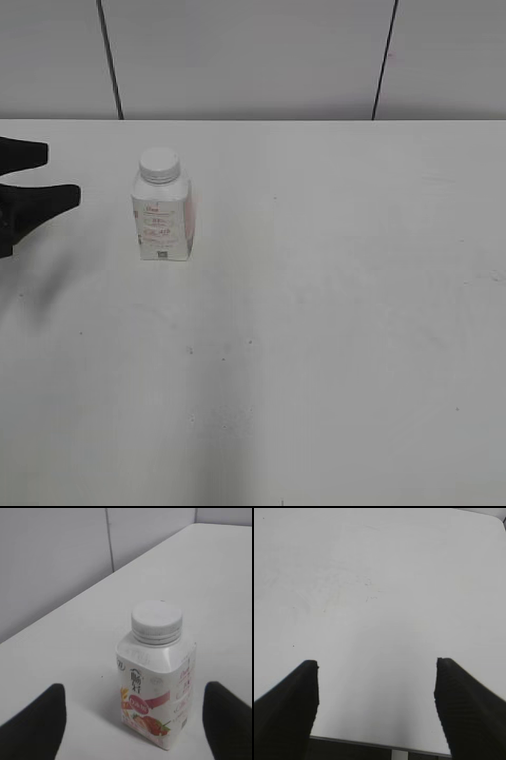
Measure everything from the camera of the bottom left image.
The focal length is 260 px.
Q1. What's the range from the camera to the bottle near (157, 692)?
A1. Depth: 0.197m.

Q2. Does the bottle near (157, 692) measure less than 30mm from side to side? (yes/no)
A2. No

